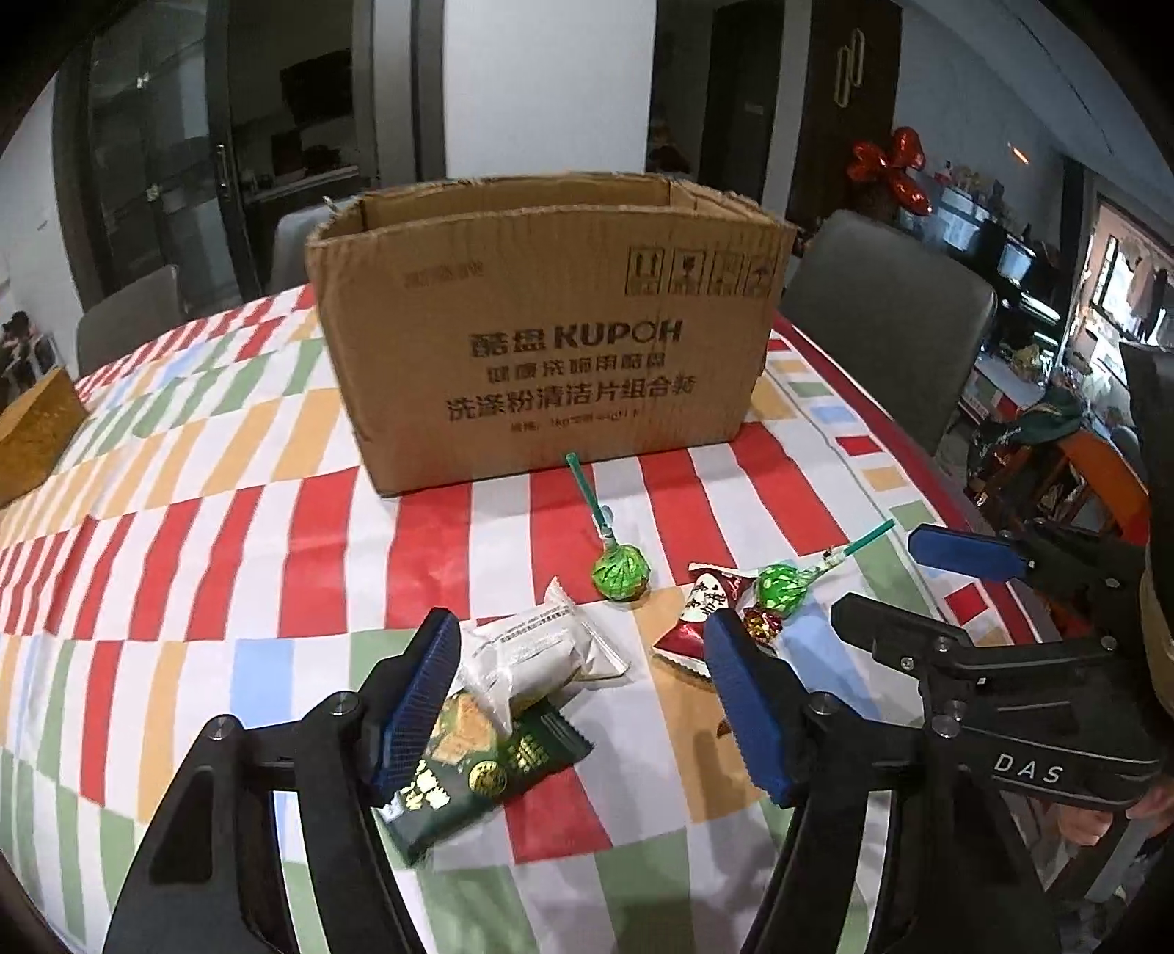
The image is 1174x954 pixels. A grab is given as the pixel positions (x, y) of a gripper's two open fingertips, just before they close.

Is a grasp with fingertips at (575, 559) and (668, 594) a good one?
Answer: Yes

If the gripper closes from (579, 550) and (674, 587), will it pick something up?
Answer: Yes

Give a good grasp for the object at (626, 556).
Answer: [[569, 572], [668, 590]]

